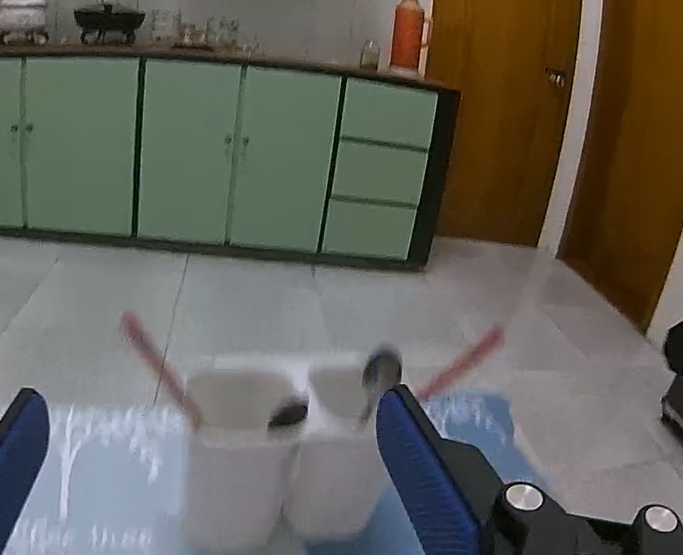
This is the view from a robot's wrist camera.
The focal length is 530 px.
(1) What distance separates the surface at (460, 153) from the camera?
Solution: The depth is 260.3cm.
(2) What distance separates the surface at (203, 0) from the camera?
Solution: The depth is 203.5cm.
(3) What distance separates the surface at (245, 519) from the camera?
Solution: The depth is 31.7cm.
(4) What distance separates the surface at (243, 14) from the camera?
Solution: The depth is 210.1cm.
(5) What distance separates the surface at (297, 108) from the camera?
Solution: The depth is 182.6cm.
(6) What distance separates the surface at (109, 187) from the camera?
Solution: The depth is 181.9cm.
